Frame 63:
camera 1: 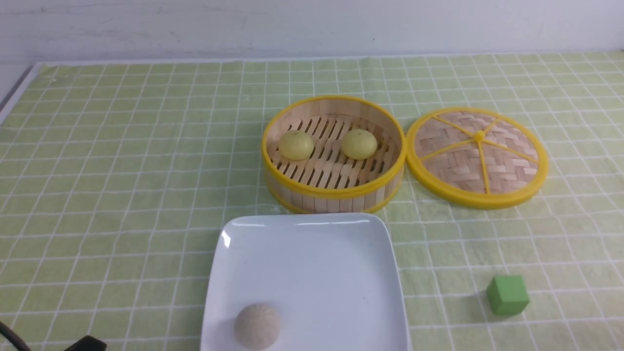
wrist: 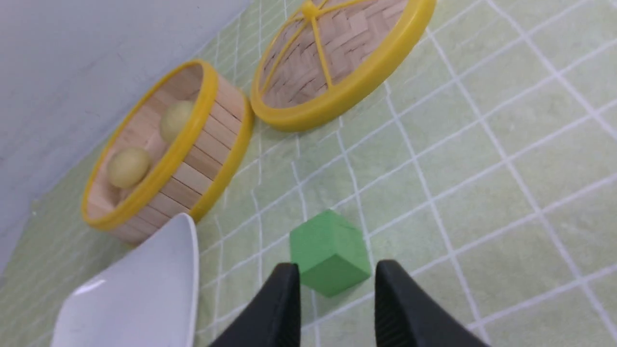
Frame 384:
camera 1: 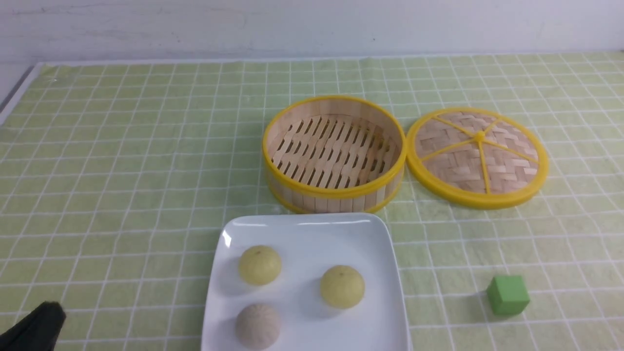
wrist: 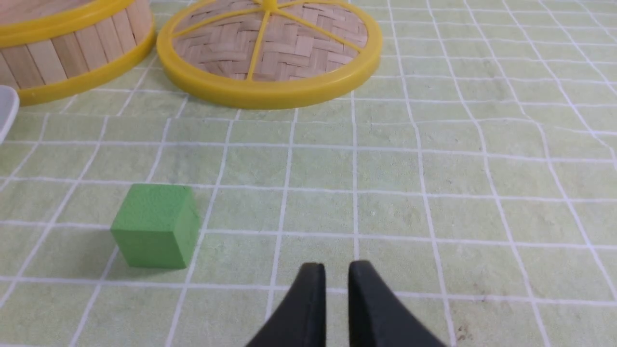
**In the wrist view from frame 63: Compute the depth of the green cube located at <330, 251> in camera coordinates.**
I'd estimate 247 millimeters.

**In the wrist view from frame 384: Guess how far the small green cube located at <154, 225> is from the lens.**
Roughly 234 millimeters.

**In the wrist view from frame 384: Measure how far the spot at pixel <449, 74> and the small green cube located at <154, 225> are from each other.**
Just about 305 millimeters.

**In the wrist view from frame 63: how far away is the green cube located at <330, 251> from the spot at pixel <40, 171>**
938 millimeters

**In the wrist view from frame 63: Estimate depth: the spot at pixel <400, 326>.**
About 88 millimeters from the camera.

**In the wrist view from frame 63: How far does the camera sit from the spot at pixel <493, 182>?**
Its depth is about 242 millimeters.

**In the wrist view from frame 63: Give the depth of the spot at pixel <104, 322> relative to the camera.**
Maybe 450 millimeters.

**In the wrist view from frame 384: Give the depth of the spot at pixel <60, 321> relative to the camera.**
About 232 millimeters from the camera.

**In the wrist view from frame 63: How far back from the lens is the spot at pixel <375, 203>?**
Its depth is about 293 millimeters.

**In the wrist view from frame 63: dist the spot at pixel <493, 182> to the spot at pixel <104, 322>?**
About 404 millimeters.

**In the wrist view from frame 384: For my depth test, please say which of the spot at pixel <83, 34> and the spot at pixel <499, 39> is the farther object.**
The spot at pixel <499, 39> sits farther back.

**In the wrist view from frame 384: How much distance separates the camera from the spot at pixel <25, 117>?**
Depth: 359 millimeters.

